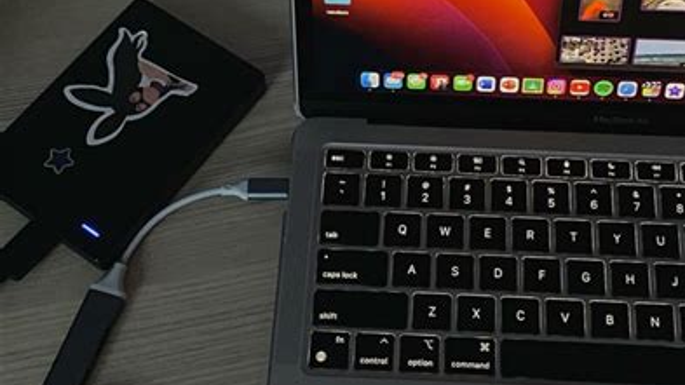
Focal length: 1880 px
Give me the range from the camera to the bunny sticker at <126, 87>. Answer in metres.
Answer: 0.861 metres
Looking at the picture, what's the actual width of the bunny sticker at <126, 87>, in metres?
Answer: 0.045 metres
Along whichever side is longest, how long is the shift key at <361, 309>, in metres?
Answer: 0.039 metres
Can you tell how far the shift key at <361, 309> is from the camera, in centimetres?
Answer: 77.8 centimetres
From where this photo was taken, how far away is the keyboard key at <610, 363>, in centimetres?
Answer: 76.8 centimetres
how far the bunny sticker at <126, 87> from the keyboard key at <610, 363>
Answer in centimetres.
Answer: 25.9 centimetres
